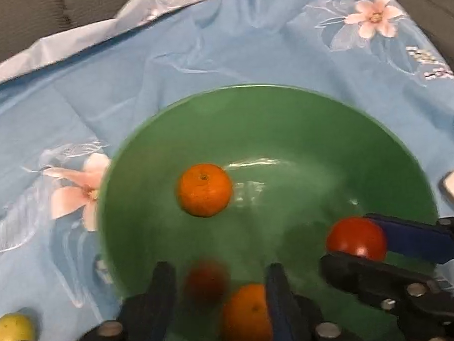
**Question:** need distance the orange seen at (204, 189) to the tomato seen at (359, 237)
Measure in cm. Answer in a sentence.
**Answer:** A string stretched from the orange seen at (204, 189) to the tomato seen at (359, 237) would measure 12.5 centimetres.

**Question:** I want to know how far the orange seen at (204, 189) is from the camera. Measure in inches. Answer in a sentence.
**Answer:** In this image, the depth of the orange seen at (204, 189) is roughly 8.9 inches.

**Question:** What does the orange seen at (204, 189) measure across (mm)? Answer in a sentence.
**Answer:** Measured across, the orange seen at (204, 189) comes to 42 millimetres.

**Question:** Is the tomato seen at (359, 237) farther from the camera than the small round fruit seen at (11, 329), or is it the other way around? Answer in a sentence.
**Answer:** Between the tomato seen at (359, 237) and the small round fruit seen at (11, 329), the greater distance from the camera belongs to the small round fruit.

